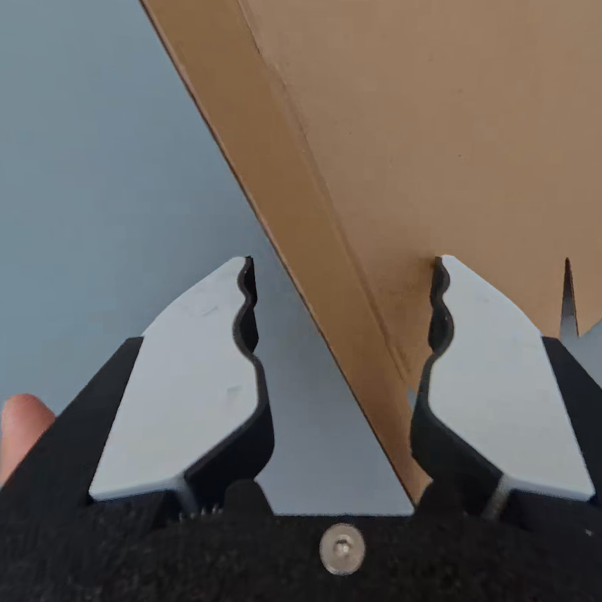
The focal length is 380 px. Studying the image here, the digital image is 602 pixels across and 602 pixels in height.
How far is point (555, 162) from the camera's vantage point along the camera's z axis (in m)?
0.164

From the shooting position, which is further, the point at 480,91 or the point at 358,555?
the point at 480,91

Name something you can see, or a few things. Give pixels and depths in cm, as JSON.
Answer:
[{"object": "box panel", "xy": [480, 84], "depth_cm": 14.8}]

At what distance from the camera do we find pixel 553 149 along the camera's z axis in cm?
16.1

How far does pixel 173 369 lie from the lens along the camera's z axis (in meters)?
0.085

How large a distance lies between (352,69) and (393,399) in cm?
13.1

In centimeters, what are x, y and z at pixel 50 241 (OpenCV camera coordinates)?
(-10.3, -2.5, 17.2)

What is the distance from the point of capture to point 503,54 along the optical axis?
144 millimetres

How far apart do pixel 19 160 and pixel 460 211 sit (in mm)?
184

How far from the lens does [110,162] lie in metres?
0.160

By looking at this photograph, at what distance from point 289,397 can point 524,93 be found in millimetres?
189

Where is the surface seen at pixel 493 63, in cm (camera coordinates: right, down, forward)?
(8.0, -9.8, 14.5)

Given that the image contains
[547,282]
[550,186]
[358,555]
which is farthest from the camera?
[547,282]

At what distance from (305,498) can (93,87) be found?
0.248 meters

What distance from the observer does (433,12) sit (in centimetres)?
13.7

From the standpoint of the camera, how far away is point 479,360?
3.10 inches

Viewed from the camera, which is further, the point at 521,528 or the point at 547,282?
the point at 547,282

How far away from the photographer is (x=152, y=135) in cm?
15.6
